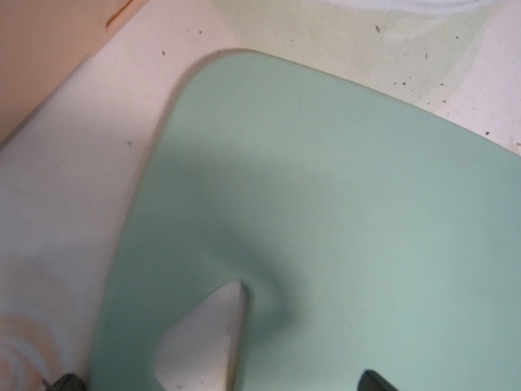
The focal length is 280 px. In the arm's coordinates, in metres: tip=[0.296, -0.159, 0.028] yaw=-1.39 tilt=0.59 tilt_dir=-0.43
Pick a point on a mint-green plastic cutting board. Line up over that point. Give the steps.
Mint-green plastic cutting board: at (420, 260)
Spot straight below the gripper: (212, 353)
Offset right in the image ~ 0.108 m
Offset up in the image ~ 0.026 m
Image right, in the arm's axes = (cos(yaw), sin(yaw)) = (cos(-1.39), sin(-1.39)) = (0.180, -0.984)
Image up, in the arm's axes = (-sin(yaw), cos(yaw)) = (0.984, 0.180)
Move = offset right * image right + offset up * image up = 0.108 * (0.180, -0.984) + 0.026 * (0.984, 0.180) = (0.045, -0.102) m
Goal = tip + move = (0.296, -0.159) + (0.045, -0.102) = (0.341, -0.261) m
Distance to move = sqrt(0.045**2 + (-0.102)**2) = 0.111 m
Lined up to begin with (within 0.02 m)? 0.111 >= 0.02, so no
